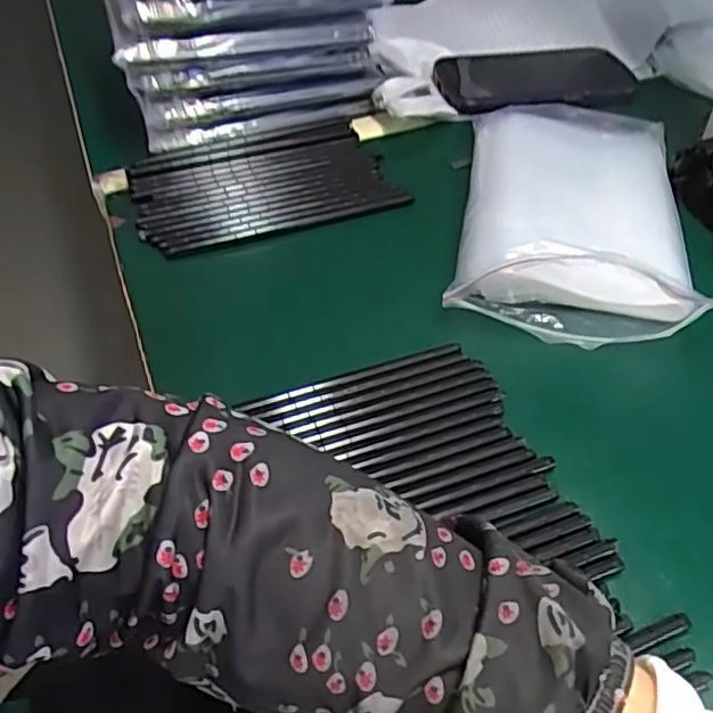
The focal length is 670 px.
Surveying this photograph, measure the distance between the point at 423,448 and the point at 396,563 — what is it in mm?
130

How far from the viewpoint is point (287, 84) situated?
548 millimetres

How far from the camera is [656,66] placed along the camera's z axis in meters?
0.63

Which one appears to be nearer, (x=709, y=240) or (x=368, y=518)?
(x=368, y=518)

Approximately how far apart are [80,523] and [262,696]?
8.7 cm

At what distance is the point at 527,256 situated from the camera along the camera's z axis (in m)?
0.38

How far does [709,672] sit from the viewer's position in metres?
0.26

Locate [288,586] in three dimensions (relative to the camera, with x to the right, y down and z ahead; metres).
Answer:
(-0.021, 0.071, 0.202)

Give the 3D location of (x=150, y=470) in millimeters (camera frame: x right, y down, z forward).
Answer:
(-63, 35, 205)

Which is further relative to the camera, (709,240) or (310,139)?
(310,139)

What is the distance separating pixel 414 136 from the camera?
0.57m

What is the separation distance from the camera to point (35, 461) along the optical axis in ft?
0.62

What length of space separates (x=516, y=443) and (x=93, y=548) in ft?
0.70

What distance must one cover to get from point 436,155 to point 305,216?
143 mm

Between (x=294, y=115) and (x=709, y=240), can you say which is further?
(x=294, y=115)

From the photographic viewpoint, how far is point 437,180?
1.707 feet

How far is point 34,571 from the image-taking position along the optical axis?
18.5 centimetres

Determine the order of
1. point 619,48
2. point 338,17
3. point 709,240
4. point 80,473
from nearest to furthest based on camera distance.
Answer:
point 80,473, point 709,240, point 338,17, point 619,48

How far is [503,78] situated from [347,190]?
0.795ft

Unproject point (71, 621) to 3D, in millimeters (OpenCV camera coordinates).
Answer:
(-88, 82, 205)

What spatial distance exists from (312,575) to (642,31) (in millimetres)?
639

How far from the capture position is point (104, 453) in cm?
20.4

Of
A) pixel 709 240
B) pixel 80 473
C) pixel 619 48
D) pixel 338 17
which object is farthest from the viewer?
pixel 619 48
